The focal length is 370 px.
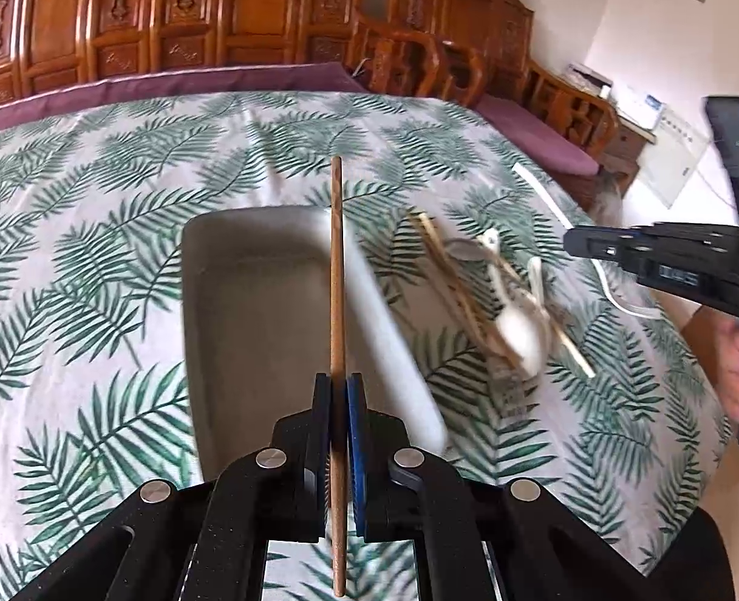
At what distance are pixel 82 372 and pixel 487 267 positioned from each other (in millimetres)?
372

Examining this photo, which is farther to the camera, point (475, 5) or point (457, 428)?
point (475, 5)

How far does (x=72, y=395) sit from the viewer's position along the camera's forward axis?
18.4 centimetres

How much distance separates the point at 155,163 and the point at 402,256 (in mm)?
303

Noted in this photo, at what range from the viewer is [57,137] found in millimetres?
366

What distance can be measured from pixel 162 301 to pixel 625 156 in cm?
184.9

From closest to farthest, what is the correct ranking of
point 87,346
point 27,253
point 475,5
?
point 87,346, point 27,253, point 475,5

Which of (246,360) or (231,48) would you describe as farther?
(231,48)

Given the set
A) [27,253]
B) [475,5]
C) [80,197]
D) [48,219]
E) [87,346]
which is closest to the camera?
[87,346]

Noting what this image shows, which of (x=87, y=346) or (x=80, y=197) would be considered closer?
(x=87, y=346)

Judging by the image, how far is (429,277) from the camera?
0.338m

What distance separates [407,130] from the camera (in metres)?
0.559

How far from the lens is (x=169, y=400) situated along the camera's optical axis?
0.207m

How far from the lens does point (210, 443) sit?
7.64 inches

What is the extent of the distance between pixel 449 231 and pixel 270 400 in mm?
264

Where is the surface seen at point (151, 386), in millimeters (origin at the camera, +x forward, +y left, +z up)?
(208, 140, -57)

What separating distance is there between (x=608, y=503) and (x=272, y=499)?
292 mm

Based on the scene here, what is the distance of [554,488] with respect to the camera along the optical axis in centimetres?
22.7

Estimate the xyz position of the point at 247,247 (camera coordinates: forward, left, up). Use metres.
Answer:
(0.282, 0.096, 0.042)

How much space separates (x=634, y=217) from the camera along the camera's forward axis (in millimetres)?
1531

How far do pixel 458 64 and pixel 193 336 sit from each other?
94.2cm

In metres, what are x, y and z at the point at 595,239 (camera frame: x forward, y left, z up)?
(0.203, -0.144, 0.037)

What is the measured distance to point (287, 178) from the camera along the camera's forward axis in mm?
390
